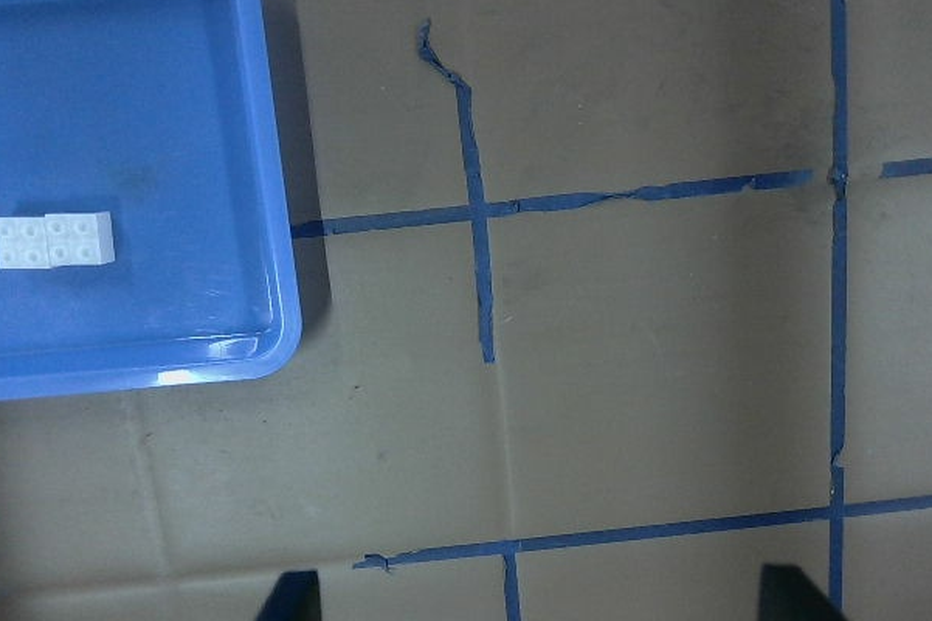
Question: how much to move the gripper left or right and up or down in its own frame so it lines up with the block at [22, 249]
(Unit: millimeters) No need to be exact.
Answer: 298 to the left; 77 up

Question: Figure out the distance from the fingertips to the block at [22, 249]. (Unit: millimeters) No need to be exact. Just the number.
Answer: 424

